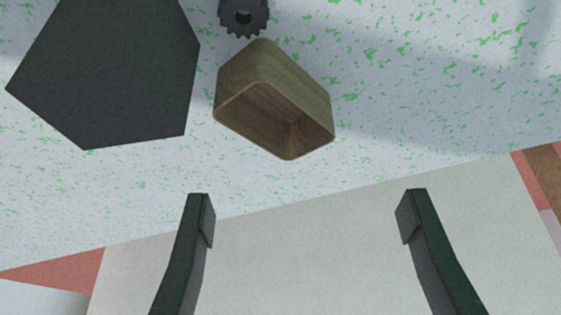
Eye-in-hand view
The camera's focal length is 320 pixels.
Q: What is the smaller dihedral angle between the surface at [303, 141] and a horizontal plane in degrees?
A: 90
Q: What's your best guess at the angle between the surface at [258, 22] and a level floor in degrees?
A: 0
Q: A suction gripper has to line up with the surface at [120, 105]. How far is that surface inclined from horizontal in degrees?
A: 0
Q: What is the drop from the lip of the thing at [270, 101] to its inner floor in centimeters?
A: 4
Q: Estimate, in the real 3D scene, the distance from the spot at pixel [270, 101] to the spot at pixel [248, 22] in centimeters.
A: 7
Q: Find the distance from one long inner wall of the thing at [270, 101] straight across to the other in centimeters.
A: 4
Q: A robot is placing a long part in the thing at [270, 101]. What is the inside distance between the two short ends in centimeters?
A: 7
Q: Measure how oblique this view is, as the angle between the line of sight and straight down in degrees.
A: 57
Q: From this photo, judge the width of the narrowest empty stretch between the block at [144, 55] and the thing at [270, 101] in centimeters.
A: 2
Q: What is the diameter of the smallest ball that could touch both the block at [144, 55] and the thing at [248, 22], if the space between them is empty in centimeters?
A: 2
